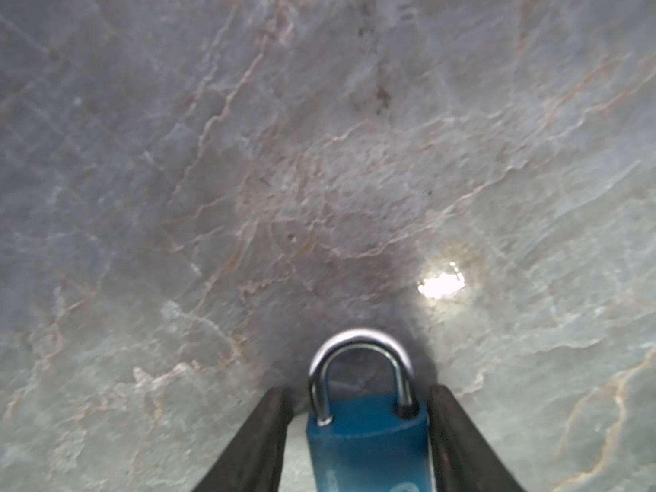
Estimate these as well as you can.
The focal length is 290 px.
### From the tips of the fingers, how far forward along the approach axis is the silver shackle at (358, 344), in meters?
0.006 m.

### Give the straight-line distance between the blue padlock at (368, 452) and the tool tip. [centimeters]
1.3 cm.

